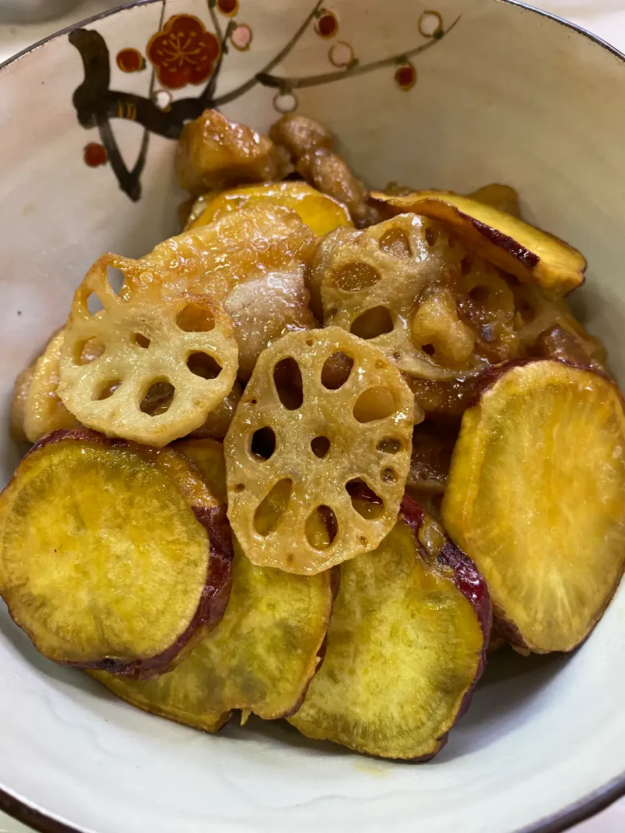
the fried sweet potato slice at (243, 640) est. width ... 1.9 in
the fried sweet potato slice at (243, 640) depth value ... 8.4 in
